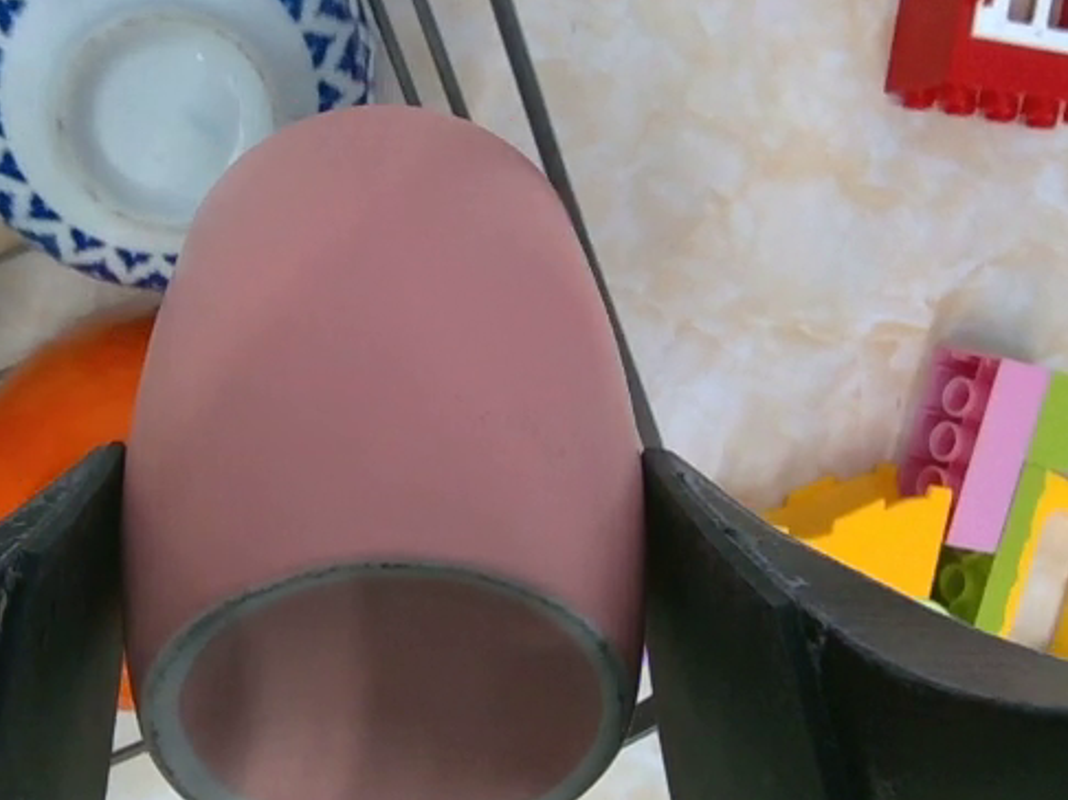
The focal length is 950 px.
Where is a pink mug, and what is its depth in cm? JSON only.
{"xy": [385, 462], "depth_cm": 10.6}
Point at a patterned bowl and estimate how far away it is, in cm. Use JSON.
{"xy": [146, 25], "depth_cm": 19.7}
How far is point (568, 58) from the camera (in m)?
0.301
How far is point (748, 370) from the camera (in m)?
0.326
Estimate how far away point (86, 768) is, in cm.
11.1
